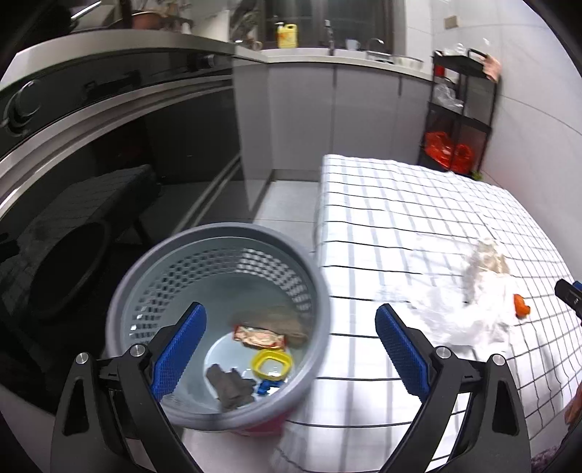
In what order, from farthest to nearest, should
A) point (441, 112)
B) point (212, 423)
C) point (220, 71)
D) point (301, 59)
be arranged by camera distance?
point (301, 59) > point (441, 112) > point (220, 71) > point (212, 423)

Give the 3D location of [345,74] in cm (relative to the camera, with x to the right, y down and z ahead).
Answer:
(27.4, -87.0, 88.4)

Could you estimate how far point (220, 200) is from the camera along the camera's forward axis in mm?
656

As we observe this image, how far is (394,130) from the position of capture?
1036 mm

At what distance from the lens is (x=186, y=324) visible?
86mm

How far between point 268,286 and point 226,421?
0.238 metres

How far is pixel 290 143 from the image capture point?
47.30 inches

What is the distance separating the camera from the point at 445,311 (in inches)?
7.27

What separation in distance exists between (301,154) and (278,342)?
1096mm

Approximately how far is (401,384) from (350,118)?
122.0cm

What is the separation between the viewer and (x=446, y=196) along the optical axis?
0.425 m

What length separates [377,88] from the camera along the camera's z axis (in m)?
0.903

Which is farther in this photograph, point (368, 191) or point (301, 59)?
point (301, 59)

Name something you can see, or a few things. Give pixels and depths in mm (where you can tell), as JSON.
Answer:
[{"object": "grey perforated bin", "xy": [218, 320], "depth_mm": 413}, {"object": "red-and-white packet", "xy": [259, 337], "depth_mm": 434}, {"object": "yellow ring", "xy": [272, 365]}]

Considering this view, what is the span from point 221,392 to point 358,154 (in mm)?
1274

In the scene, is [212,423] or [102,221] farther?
[102,221]

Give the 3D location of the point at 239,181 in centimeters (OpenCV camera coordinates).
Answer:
(-19.3, -23.3, 79.2)

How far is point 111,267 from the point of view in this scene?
26.5 cm
